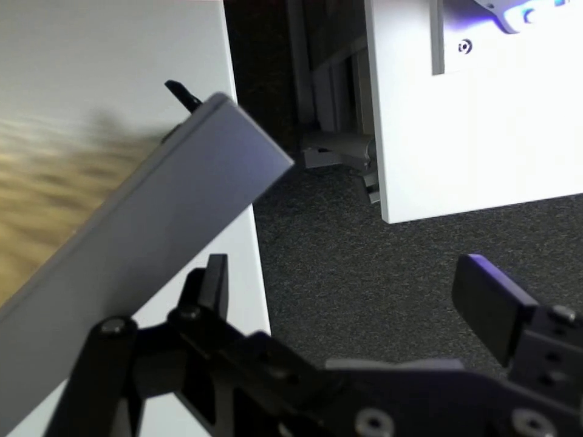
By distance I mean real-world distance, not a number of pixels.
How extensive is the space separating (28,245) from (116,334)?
12.07 inches

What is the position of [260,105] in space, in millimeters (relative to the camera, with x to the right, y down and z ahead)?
(-94, -333, 1221)

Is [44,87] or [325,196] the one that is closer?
[44,87]

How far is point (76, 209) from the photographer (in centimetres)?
34.5

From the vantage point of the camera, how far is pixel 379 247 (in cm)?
138.4

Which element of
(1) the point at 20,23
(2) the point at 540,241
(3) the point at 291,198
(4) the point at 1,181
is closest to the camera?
(1) the point at 20,23

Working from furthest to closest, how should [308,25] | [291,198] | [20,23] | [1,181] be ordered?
1. [291,198]
2. [308,25]
3. [1,181]
4. [20,23]

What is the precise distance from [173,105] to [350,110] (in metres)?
0.898

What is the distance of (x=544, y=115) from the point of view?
54.2cm

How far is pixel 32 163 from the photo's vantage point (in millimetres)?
333

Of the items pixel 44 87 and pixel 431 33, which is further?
pixel 431 33

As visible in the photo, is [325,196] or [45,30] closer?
[45,30]

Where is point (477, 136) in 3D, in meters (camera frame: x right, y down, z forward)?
(0.230, -0.102, 0.537)

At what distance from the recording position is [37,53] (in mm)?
315

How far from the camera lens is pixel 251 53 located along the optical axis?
118.5 cm

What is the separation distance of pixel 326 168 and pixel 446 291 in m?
0.597

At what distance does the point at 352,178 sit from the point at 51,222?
1.057m

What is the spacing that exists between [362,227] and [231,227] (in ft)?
3.382

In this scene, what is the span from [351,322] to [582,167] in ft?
3.206

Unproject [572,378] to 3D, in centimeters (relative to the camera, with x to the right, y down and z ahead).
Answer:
(5.6, 3.2, 8.8)

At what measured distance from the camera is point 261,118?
1229 millimetres

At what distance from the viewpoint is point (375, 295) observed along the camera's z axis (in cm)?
142.3

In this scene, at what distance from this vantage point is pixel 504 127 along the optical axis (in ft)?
1.766
